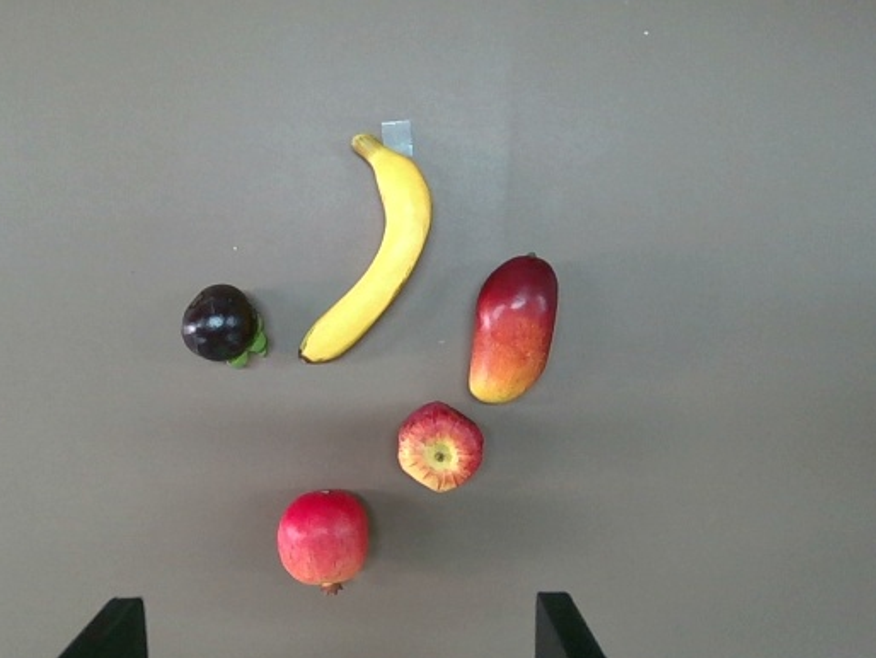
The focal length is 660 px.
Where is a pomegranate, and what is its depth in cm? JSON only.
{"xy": [322, 539], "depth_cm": 52.0}
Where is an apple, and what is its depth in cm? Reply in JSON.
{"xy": [440, 442], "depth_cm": 51.7}
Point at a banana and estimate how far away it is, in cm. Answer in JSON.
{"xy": [345, 323], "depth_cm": 52.8}
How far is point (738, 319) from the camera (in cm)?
54.9
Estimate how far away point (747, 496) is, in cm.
57.0
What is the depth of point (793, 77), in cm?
52.2
